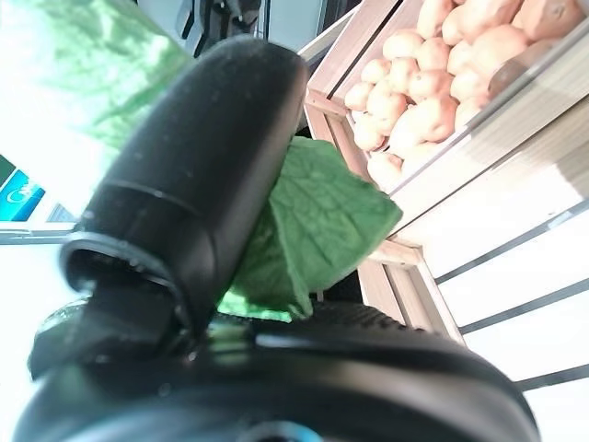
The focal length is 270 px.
Identify the one closer to the camera: pixel column 128, row 189 or pixel column 114, row 68.
=> Pixel column 128, row 189 is closest.
Looking at this photo, what's the depth of pixel column 248, row 147? Roughly is fine.
=> The depth is 3 in.
quick q: pixel column 188, row 271 under 1.4 in from the cam?
=> no
Let me know the depth of pixel column 356, row 133. Roughly is fine.
=> Roughly 23 in.
